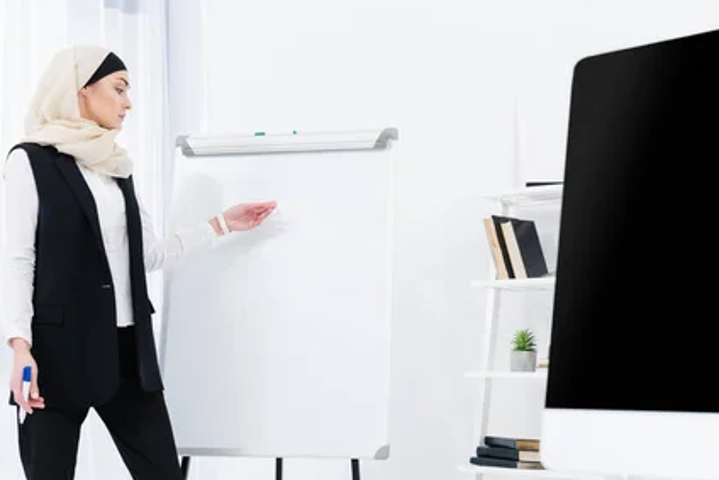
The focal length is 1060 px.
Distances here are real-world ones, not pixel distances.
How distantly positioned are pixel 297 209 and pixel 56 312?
0.73m

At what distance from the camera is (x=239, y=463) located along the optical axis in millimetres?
3682

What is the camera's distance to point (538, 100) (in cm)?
339

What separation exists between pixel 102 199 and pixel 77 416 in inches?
20.4

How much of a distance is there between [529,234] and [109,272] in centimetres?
129

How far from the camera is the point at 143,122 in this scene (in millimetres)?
3518

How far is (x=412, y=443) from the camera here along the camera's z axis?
3467mm

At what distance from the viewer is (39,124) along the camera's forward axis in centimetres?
257

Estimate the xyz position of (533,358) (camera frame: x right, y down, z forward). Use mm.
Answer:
(504, 345, 3078)

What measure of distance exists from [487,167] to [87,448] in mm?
1533

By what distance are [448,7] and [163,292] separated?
1.41m

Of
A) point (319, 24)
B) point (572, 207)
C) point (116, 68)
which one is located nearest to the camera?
point (572, 207)

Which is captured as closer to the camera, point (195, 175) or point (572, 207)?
point (572, 207)

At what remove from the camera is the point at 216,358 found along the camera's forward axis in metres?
2.81

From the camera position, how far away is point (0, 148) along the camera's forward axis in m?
2.92

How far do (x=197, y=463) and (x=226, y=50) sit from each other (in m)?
1.47

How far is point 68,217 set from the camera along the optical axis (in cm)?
242

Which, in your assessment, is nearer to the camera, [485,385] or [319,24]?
[485,385]

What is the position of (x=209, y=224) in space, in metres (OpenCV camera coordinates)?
(-0.39, -0.04, 2.79)

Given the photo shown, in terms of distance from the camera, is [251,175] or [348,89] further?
[348,89]

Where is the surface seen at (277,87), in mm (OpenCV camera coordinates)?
(-292, -540, 3779)

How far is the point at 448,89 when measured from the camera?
3.54 metres

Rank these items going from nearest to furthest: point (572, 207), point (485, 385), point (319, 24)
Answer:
point (572, 207), point (485, 385), point (319, 24)
